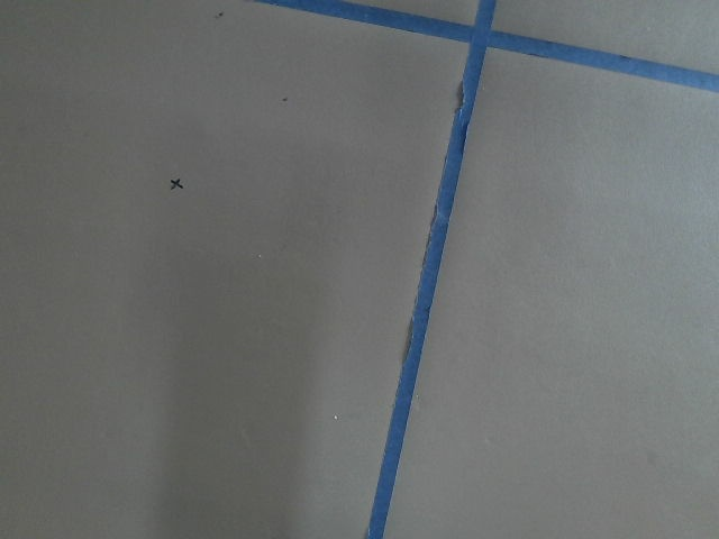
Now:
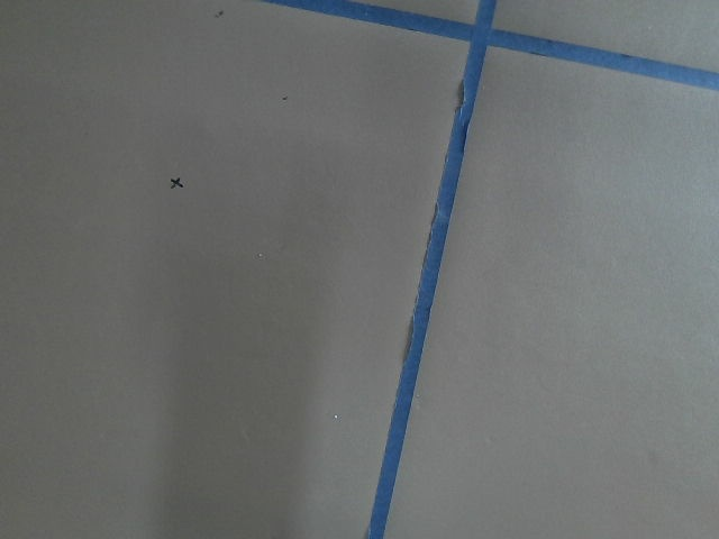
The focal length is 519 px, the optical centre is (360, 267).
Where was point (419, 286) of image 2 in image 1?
[418, 287]
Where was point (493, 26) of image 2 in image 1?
[493, 27]
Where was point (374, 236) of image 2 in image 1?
[374, 237]
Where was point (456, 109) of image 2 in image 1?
[456, 110]
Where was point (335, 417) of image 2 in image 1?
[334, 417]
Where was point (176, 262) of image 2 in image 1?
[176, 263]
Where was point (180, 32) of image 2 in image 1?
[180, 33]
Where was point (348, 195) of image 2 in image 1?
[348, 197]
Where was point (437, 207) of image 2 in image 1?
[436, 208]
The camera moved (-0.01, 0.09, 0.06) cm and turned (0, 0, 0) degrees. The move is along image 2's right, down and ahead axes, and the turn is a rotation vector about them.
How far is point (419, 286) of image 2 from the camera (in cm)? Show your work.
Match in image 1: (418, 287)
Lens distortion: small
Corrected for the turn = (418, 287) rotated by (0, 0, 0) degrees = (418, 287)
Disparity in x = 418 - 419 = -1 px, too small to triangulate
Estimated depth ≈ 32.8 cm
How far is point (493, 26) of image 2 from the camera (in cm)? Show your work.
Match in image 1: (493, 27)
Lens distortion: small
Corrected for the turn = (493, 27) rotated by (0, 0, 0) degrees = (493, 27)
Disparity in y = 27 - 26 = 1 px, too small to triangulate
Estimated depth ≈ 31.7 cm
